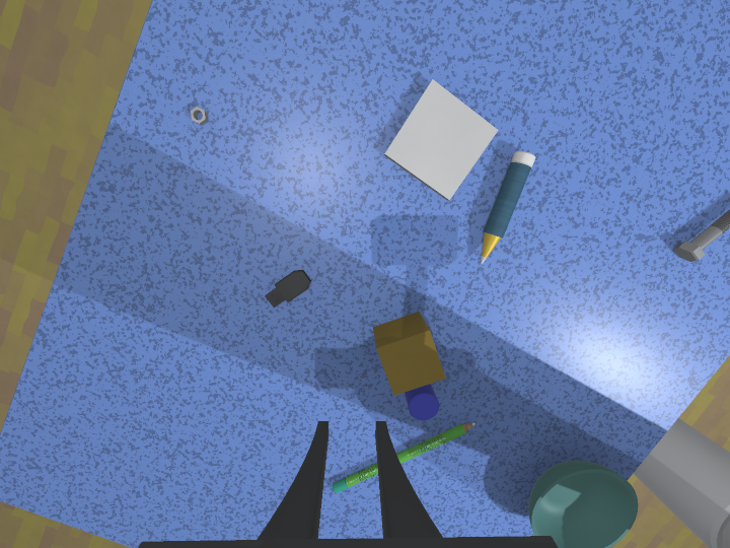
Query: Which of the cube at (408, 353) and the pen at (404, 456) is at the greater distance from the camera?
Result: I'd go with the pen.
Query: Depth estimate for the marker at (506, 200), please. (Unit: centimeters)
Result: It's about 23.9 centimeters away.
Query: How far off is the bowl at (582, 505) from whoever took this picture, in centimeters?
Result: The camera is 31.2 centimeters from the bowl at (582, 505).
